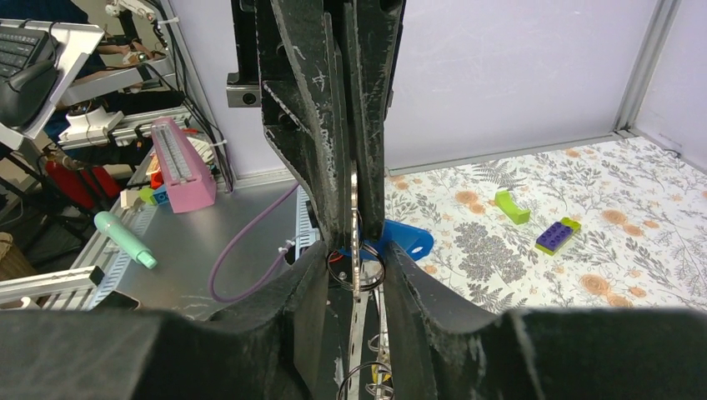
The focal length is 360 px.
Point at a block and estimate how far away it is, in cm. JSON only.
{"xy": [518, 216], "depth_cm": 67.1}
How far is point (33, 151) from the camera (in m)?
2.129
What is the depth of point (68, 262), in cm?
198.4
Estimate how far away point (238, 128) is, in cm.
83.7
